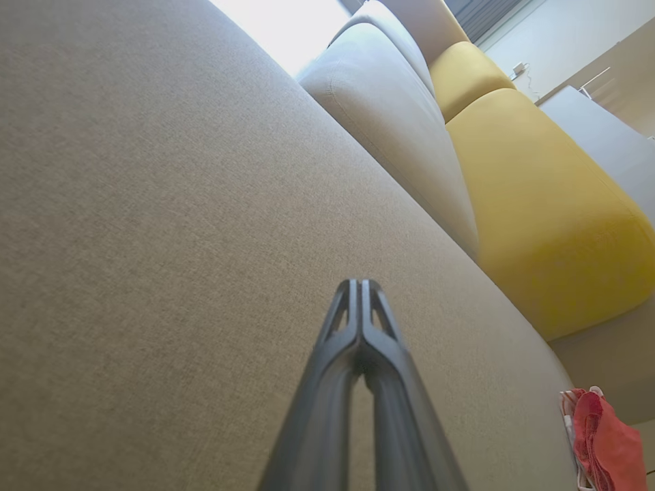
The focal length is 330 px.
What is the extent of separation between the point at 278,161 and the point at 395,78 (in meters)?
0.850

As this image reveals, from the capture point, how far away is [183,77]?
0.264 meters

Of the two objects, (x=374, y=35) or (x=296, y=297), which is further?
(x=374, y=35)

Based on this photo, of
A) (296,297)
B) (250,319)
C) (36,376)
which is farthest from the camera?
(296,297)

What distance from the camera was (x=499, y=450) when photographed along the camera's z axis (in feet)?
0.974

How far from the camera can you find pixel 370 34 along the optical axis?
119.9 centimetres

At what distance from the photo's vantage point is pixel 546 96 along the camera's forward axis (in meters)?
1.666

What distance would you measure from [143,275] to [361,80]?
2.332 feet

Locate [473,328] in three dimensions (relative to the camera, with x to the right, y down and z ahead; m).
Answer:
(0.172, 0.098, 0.377)

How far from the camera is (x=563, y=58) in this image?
1.742 m

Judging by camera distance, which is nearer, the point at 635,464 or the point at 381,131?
the point at 635,464

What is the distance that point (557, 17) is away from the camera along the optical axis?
2105mm

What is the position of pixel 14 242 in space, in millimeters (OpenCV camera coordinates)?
(-127, -1, 141)

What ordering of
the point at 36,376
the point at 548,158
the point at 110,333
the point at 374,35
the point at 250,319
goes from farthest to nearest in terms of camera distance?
the point at 374,35, the point at 548,158, the point at 250,319, the point at 110,333, the point at 36,376

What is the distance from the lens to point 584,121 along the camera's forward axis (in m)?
1.345

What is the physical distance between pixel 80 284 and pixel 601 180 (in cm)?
101.2

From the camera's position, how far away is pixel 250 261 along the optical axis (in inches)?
8.34

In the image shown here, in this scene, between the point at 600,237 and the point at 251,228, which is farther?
the point at 600,237

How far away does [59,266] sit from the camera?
0.148 m

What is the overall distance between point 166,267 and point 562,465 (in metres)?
0.506

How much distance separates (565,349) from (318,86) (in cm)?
89.8

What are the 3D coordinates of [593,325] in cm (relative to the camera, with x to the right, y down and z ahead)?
(70.4, 21.1, 80.1)

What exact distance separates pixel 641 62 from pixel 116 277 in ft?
7.470
